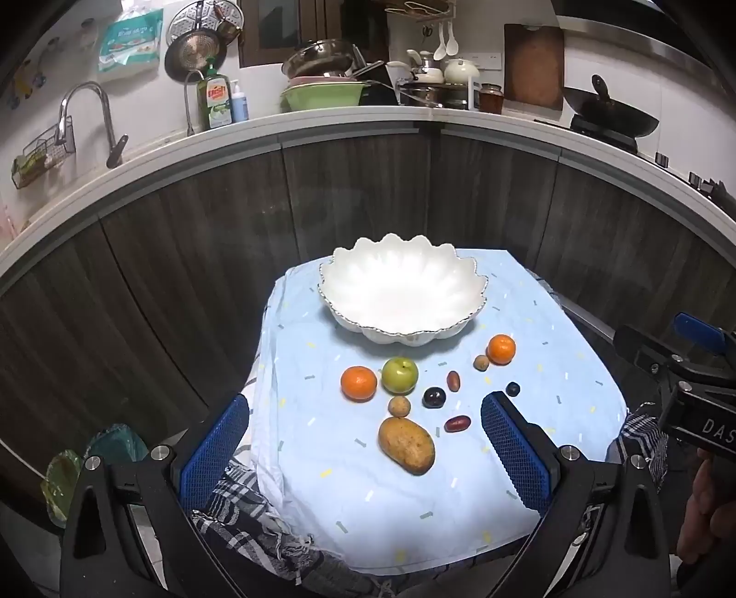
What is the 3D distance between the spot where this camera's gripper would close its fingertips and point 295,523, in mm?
209

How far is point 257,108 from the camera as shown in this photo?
30.75 inches

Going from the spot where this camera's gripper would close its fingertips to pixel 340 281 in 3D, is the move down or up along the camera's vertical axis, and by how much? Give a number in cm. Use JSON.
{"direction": "up", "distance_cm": 9.1}

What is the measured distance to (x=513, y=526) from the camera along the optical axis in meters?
0.208

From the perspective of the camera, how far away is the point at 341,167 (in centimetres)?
59.2

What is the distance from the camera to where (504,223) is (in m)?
0.630

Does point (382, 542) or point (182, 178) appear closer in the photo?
point (382, 542)

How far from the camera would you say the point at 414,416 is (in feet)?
1.097

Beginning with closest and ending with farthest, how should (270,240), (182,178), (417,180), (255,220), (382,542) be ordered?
(382,542)
(182,178)
(255,220)
(270,240)
(417,180)

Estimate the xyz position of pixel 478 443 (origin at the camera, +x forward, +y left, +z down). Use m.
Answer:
(0.296, -0.136, 0.158)

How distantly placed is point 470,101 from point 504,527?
1.243 meters

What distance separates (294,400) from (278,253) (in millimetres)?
378

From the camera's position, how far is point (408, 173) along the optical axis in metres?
0.717

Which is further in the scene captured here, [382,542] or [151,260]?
[151,260]

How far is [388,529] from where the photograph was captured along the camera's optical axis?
227 mm

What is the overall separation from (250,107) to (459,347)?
1.031 meters

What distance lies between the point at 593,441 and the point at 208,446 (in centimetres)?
42.4

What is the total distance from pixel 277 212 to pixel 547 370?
59.3cm

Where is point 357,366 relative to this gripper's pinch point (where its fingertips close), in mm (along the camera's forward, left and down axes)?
(231, 10, 36)

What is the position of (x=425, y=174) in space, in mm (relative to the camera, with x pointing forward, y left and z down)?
(754, -177, -407)

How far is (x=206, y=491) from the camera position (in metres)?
0.067

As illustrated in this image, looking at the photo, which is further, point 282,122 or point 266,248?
point 266,248

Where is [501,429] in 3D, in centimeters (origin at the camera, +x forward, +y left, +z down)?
(9.1, -5.1, 4.4)

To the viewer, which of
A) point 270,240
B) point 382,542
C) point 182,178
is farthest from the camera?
point 270,240

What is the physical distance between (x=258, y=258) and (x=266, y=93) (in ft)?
2.349

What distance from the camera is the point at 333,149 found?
1.819 feet

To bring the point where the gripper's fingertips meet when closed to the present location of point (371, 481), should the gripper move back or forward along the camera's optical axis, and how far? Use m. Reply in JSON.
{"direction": "forward", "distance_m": 0.140}
